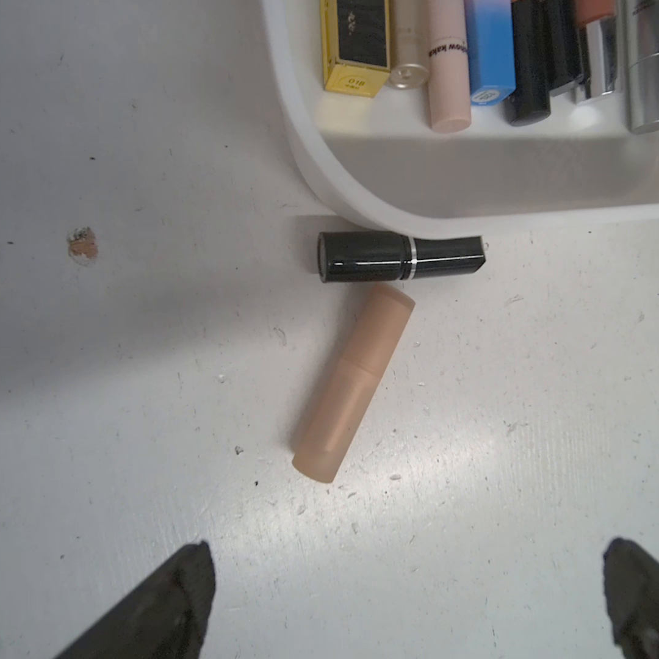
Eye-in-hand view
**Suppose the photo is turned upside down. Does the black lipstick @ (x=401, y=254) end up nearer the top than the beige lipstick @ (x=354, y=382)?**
No

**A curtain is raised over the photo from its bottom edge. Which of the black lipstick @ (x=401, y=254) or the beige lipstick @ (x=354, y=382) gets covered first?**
The beige lipstick

